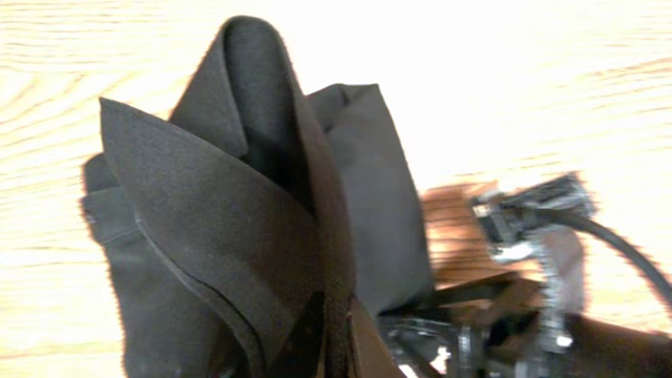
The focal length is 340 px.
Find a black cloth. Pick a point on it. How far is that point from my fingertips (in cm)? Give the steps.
Where the fingertips would meet: pixel (333, 310), depth ≈ 9.5 cm
Black cloth: pixel (217, 201), depth ≈ 20.9 cm
Forward = object depth - fingertip depth = 20.9 - 9.5 = 11.4 cm
Right of the fingertips ≈ -7.2 cm
Down from the fingertips ≈ -2.7 cm
Total distance = √(forward² + right² + down²) = √(11.4² + (-7.2)² + (-2.7)²) = 13.8 cm
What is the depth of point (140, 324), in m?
0.234
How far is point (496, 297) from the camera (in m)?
0.182
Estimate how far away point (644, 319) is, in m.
0.260
